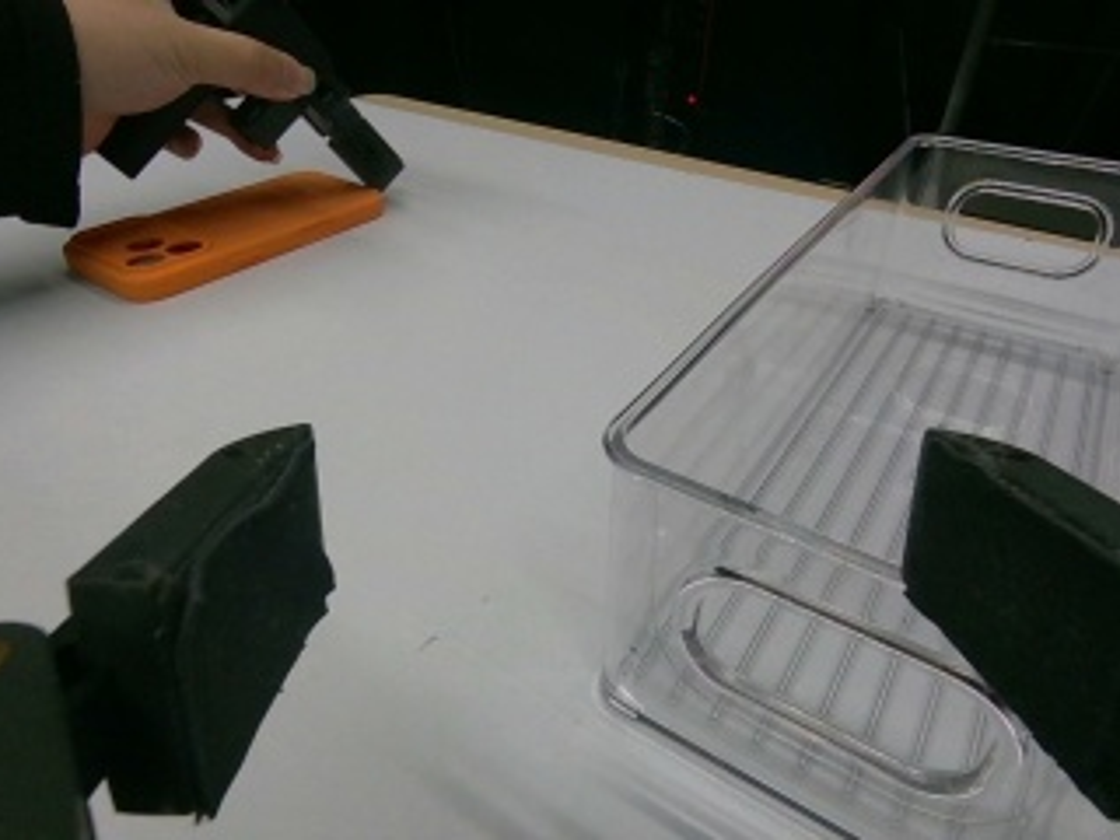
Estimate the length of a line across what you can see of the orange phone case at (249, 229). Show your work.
Real size ≈ 15.3 cm
Endpoints: (81, 275), (378, 194)
Apparent size = sqrt((378 - 81)^2 + (275 - 194)^2) = 308 px
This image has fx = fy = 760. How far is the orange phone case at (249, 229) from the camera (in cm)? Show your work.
Distance = focal length * real size / apparent size = 760 * 15.3 / 308 = 37.8 cm
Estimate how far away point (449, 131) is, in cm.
57.1
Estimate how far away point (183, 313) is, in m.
0.327
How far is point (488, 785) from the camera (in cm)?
15.9
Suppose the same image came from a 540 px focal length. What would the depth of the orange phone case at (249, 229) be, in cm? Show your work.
Distance = focal length * real size / apparent size = 540 * 15.3 / 308 = 26.8 cm
